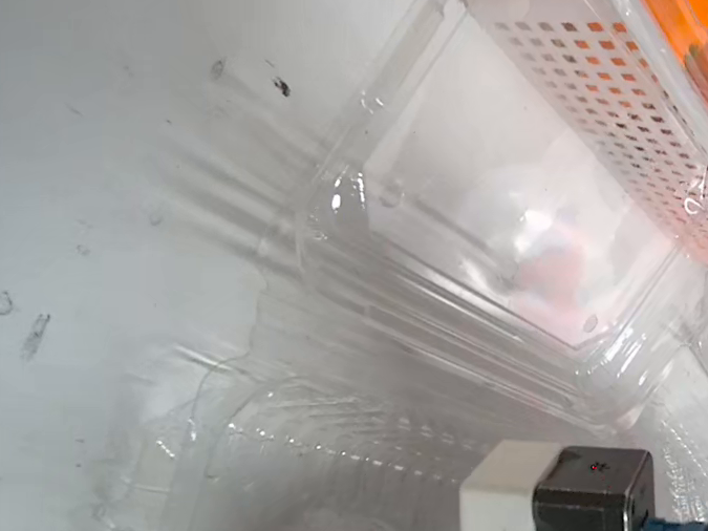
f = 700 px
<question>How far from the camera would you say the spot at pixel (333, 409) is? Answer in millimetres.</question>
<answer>It's roughly 288 millimetres from the lens.</answer>
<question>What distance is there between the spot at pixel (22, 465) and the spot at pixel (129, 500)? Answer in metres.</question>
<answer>About 0.030 metres apart.</answer>
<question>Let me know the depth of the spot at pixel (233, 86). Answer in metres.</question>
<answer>The camera is 0.268 metres from the spot at pixel (233, 86).</answer>
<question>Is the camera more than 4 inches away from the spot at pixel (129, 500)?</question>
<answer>yes</answer>
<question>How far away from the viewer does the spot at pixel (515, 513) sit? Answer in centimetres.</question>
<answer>16.3 centimetres or so.</answer>
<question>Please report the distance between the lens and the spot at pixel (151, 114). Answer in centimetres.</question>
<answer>25.1 centimetres or so.</answer>
